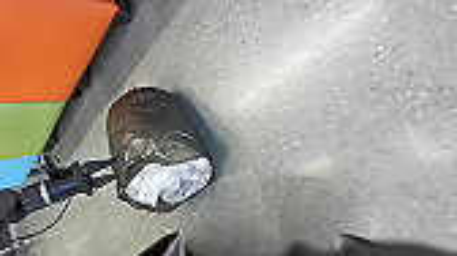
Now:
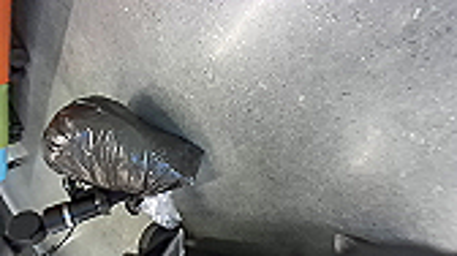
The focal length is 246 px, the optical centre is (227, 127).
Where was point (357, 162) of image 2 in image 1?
[367, 218]
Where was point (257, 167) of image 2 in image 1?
[278, 211]
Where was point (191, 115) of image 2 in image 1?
[228, 157]
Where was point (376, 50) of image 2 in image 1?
[389, 133]
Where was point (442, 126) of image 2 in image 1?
[437, 199]
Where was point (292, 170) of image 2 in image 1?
[310, 218]
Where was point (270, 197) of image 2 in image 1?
[286, 241]
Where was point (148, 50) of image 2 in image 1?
[203, 98]
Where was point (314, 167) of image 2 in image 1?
[330, 218]
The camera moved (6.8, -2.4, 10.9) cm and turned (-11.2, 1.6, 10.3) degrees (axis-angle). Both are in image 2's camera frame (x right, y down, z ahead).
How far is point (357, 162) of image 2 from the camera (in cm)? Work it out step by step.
Match in image 1: (367, 218)
Lens distortion: small
With the camera's turn undone = (367, 218) rotated by (11.2, -1.6, -10.3) degrees = (362, 142)
Parallax in y = 142 - 162 = -20 px
Pixels from centre = 142 - 127 = 15 px
Depth = (focal length * move down - pixels from centre * move ahead) / parallax = (246 * (-2.4) - 15 * 10.9) / (-20) = (-590.4 - 163.5) / (-20) = -753.9 / (-20) = 37.7 cm
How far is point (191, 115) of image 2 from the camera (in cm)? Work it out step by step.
Match in image 1: (228, 157)
Lens distortion: small
With the camera's turn undone = (228, 157) rotated by (11.2, -1.6, -10.3) degrees = (222, 109)
Parallax in x = 222 - 191 = 31 px
Pixels from centre = 222 - 227 = -5 px
Depth = (focal length * move right - pixels from centre * move ahead) / parallax = (246 * 6.8 - (-5) * 10.9) / 31 = (1672.8 - (-54.5)) / 31 = 1727.3 / 31 = 55.7 cm
